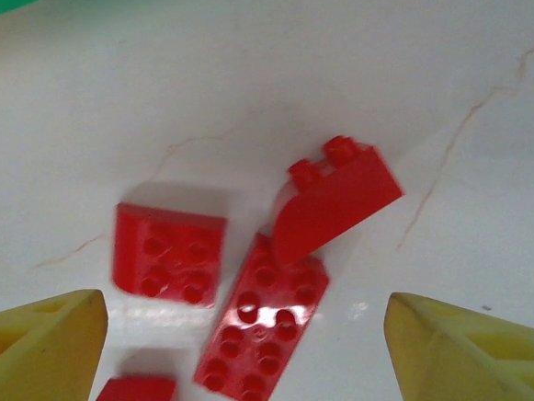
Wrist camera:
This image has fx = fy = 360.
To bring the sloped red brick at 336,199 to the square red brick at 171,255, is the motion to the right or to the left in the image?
left
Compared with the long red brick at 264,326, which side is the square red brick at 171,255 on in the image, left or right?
left
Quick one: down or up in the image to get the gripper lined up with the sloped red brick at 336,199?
up
